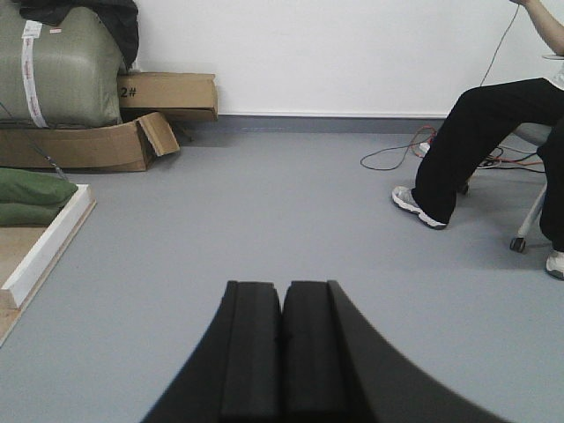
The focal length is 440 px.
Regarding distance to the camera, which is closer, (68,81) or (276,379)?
(276,379)

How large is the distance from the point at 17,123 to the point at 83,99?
337 mm

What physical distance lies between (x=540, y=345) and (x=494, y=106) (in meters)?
0.870

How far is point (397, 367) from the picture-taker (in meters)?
0.089

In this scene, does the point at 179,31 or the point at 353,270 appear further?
the point at 179,31

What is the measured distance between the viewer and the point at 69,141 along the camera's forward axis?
2.066m

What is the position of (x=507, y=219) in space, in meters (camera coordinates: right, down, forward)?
(0.980, 0.100, 1.906)

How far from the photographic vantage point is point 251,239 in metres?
1.725

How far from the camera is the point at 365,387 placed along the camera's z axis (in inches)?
3.18

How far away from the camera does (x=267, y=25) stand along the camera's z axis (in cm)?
238.5

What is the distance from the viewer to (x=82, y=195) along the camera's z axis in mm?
1822

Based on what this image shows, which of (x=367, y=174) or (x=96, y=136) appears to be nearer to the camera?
(x=96, y=136)

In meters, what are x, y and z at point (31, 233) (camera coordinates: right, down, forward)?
(-0.960, 0.140, 1.692)

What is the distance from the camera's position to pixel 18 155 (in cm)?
213.5

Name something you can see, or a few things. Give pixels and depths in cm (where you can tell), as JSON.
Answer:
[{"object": "cable", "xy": [392, 159]}, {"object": "chair wheel", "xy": [517, 244], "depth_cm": 168.8}]

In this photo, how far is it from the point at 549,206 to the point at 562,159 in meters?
0.182

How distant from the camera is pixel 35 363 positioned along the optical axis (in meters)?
1.192

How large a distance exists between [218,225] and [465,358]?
1.023 m
